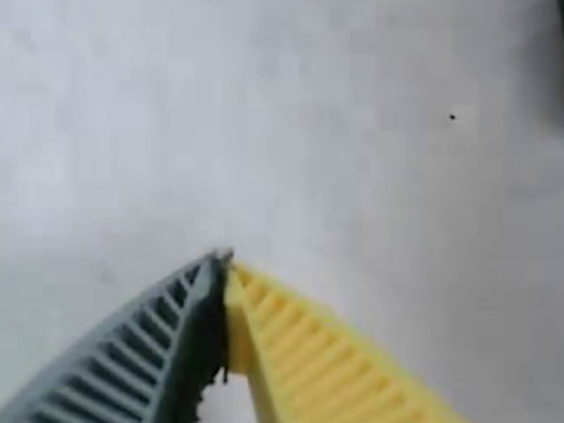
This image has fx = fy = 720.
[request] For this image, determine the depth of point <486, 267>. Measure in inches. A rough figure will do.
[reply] ~6 in
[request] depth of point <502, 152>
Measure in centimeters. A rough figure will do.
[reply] ~14 cm
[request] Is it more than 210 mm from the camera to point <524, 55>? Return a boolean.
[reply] false
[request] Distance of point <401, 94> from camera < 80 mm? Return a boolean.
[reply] false
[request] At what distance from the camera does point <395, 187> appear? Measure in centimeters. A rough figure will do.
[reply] ~14 cm
